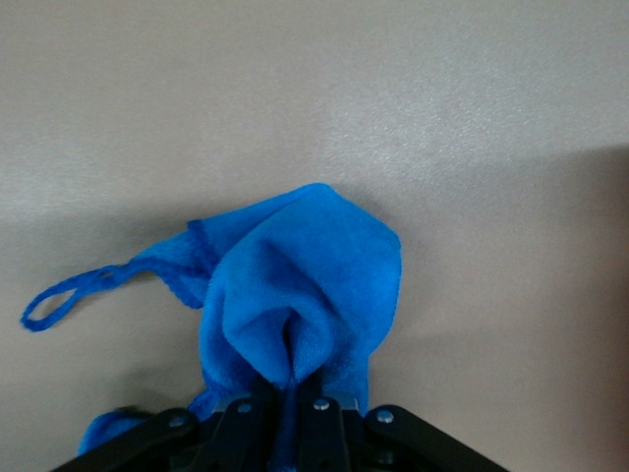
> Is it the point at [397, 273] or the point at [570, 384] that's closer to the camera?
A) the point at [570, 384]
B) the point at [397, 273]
B)
